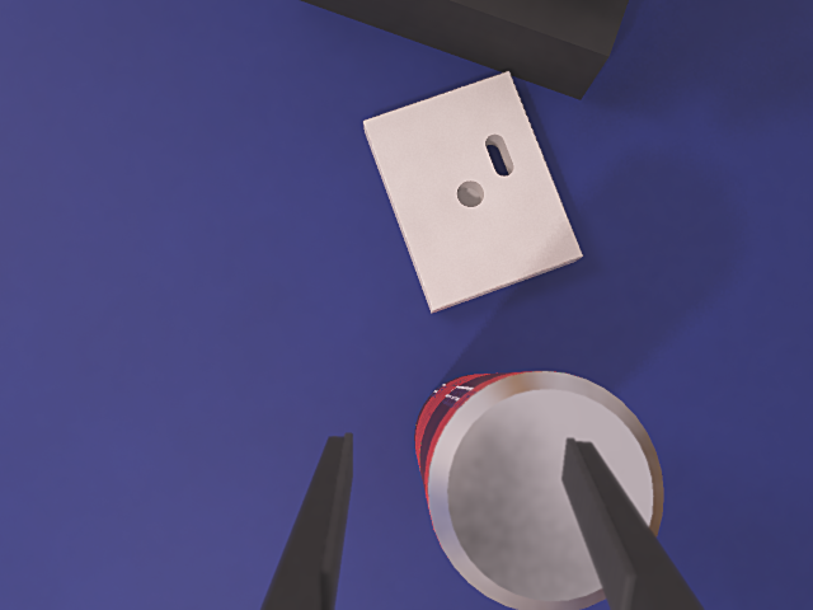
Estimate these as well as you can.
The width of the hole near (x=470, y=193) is 1 cm.
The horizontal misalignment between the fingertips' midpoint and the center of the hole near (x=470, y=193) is 9 cm.
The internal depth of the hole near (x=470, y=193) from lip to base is 1 cm.
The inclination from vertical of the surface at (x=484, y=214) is 90 degrees.
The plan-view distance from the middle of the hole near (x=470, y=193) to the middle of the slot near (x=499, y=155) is 2 cm.
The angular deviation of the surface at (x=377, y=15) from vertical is 0 degrees.
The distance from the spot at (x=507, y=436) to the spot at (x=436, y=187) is 15 cm.
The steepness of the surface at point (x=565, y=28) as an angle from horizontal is 0 degrees.
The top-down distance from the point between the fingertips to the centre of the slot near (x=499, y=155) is 11 cm.
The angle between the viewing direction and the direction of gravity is 7 degrees.
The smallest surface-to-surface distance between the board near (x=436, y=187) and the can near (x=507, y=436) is 3 cm.
